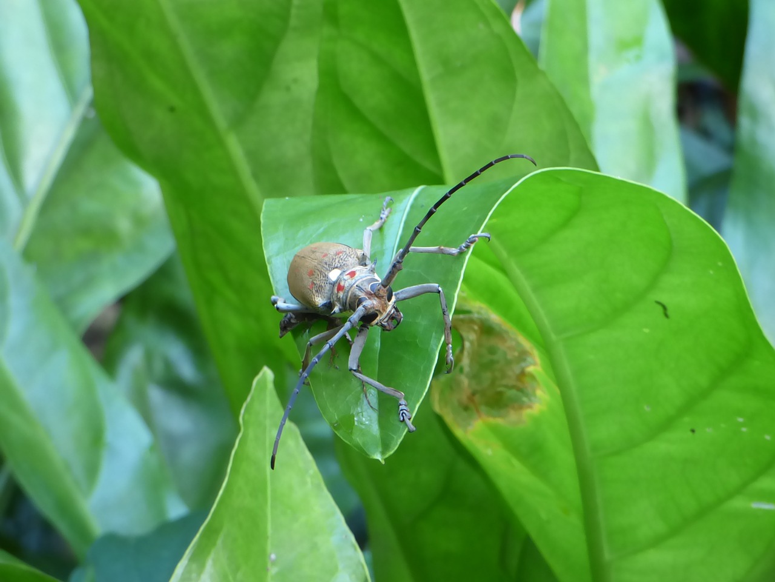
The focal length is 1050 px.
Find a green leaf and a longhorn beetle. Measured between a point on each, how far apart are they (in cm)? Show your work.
Green leaf: pixel (420, 313), depth ~ 20.9 cm
Longhorn beetle: pixel (359, 296), depth ~ 26.9 cm
Difference across the image ~ 1.4 cm
Depth difference = 26.9 - 20.9 = 6.0 cm
Distance = sqrt(difference across the image**2 + depth difference**2) = sqrt(1.4**2 + 6.0**2) = 6.2 cm
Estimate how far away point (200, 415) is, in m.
0.343
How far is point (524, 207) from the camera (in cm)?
20.4
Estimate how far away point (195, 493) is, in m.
0.336
